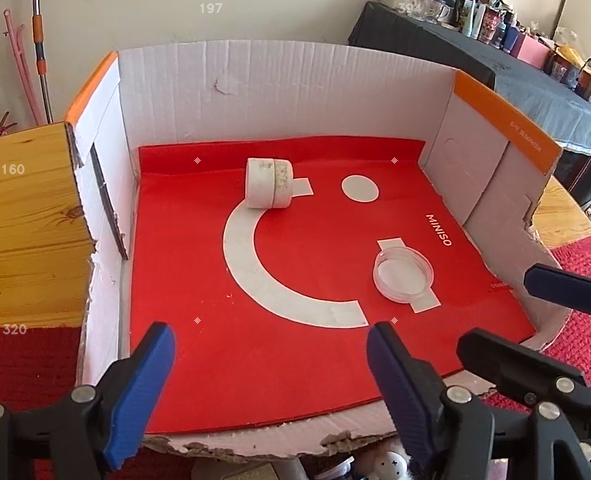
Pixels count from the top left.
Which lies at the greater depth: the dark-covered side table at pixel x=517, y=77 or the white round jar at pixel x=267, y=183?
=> The dark-covered side table
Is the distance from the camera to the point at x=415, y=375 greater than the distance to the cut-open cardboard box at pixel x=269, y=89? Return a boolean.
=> False
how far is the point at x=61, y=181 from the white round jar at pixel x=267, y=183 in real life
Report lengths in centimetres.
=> Around 19.1 centimetres
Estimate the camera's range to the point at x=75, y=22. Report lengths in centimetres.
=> Around 77.4 centimetres
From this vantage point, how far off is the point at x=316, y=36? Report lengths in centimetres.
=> Around 110.9 centimetres
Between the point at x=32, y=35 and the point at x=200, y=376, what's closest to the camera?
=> The point at x=200, y=376
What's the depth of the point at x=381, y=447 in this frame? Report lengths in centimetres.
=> Around 13.9 centimetres
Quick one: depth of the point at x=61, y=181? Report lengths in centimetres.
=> Around 24.8 centimetres
